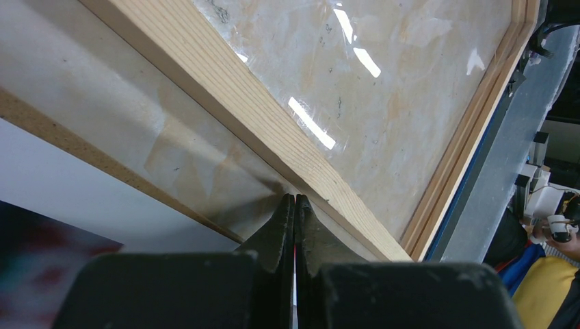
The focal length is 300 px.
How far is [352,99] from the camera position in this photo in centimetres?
16.8

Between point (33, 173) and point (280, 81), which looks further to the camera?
point (280, 81)

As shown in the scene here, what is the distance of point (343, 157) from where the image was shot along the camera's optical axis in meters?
0.178

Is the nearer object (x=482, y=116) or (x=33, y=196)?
(x=33, y=196)

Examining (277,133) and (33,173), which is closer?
(33,173)

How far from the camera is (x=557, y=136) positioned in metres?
4.263

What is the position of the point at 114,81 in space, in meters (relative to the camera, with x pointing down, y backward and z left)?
(-0.024, -0.084, 0.052)

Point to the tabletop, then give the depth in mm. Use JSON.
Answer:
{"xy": [205, 171], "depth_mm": 114}

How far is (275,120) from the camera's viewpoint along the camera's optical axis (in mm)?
102

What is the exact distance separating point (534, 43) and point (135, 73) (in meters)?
0.498

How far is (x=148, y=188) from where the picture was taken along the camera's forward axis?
0.100 meters

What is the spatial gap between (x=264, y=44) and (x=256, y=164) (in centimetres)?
4.9

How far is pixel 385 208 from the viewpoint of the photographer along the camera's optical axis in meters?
0.244

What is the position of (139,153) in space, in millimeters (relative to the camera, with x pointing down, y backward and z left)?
(-4, -95, 50)

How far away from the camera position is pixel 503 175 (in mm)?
589

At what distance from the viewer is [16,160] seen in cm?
7.2

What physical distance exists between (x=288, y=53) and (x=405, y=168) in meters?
0.166

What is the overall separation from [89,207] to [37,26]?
4.8 centimetres
